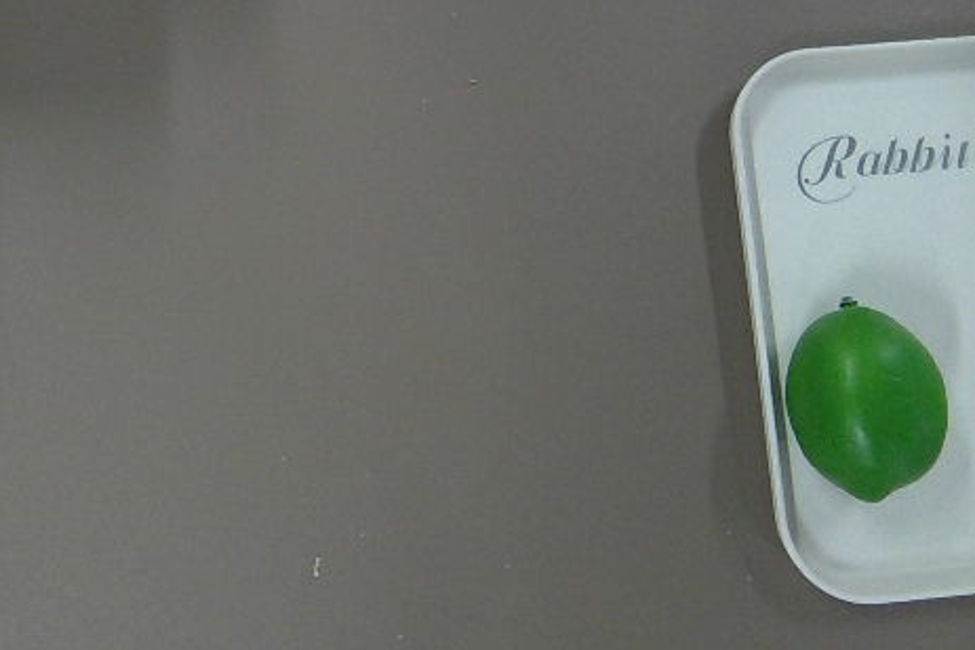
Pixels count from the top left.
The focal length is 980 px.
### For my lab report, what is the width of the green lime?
5.8 centimetres.

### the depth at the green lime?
35.4 centimetres.

